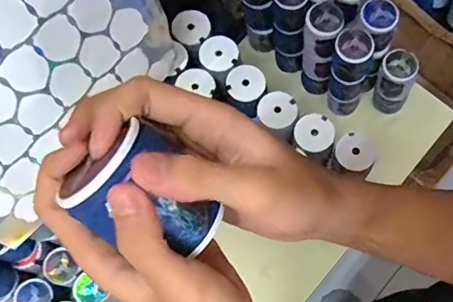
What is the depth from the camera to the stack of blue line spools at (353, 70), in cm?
76.0
